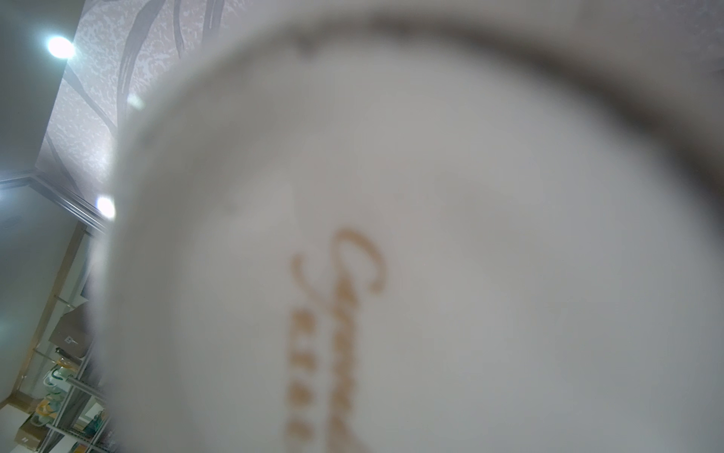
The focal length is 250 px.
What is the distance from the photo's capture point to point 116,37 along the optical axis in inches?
22.21

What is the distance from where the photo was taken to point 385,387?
8.1cm

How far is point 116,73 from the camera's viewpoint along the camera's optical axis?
1.933 ft

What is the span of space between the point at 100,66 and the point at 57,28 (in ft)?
0.300

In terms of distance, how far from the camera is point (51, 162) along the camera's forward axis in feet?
2.190

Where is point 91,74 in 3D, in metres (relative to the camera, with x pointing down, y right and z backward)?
(-0.335, -0.606, -0.592)

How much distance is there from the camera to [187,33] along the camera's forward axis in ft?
1.825

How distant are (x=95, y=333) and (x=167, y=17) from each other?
70.7cm

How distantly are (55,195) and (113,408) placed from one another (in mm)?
938

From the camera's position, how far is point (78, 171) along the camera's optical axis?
67.3 centimetres

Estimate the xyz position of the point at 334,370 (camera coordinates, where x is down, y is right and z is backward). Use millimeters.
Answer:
(44, -6, -84)

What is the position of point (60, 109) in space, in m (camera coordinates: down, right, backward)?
(-0.272, -0.712, -0.622)

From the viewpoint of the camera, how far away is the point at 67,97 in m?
0.611

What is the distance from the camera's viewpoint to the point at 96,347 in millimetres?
97

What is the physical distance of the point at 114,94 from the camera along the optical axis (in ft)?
1.984

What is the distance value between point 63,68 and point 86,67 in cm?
5.8
